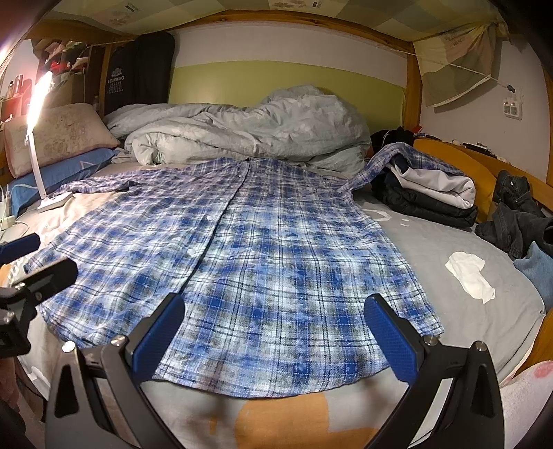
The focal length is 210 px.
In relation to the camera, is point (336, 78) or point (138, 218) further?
point (336, 78)

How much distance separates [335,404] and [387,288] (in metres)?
0.146

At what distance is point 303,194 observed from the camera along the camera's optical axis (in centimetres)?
49.5

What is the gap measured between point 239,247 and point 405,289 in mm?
218

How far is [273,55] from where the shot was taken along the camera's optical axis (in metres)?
0.857

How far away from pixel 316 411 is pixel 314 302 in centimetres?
10.9

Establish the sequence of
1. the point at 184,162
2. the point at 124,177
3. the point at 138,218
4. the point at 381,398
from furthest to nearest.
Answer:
the point at 184,162 → the point at 124,177 → the point at 138,218 → the point at 381,398

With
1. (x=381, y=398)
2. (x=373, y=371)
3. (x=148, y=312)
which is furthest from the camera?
(x=148, y=312)

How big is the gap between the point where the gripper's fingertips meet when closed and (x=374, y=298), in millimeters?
59

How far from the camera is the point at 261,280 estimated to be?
21.8 centimetres

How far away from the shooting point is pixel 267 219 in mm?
359

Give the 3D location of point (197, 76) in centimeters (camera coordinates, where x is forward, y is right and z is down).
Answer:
(90.4, -43.6, -89.2)

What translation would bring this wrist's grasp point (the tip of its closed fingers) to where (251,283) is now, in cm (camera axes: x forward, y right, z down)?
(8.5, -2.5, 1.6)

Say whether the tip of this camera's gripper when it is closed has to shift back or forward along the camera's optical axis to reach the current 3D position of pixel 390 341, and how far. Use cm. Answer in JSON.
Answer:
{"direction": "back", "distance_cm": 5.4}

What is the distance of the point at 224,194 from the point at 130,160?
752 millimetres

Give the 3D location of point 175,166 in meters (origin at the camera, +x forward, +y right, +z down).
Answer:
(0.724, -0.379, -0.257)

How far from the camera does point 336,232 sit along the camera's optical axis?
329mm

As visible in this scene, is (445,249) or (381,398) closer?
(381,398)

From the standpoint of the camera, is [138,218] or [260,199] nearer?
[138,218]

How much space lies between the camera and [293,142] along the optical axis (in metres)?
0.720

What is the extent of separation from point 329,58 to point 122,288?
4.343ft

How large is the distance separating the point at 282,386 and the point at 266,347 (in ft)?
0.124

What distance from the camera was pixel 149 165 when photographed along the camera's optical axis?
0.718 m

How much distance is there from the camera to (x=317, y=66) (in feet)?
2.899

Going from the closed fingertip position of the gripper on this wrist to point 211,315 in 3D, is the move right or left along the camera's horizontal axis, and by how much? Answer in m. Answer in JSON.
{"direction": "left", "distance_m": 0.059}

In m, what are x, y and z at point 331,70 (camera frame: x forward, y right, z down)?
(0.891, 0.316, -0.907)

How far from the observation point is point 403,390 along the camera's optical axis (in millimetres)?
115
